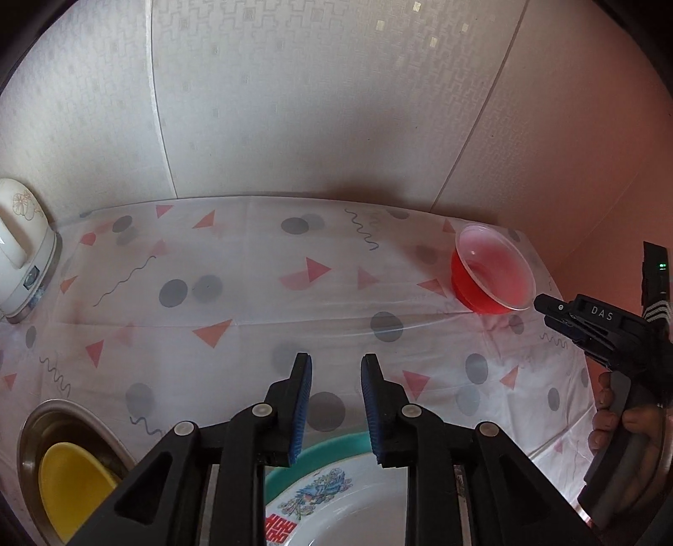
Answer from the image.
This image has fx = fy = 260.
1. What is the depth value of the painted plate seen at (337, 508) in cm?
12.1 cm
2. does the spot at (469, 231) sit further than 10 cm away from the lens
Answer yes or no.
yes
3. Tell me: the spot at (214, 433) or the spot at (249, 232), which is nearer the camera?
the spot at (214, 433)
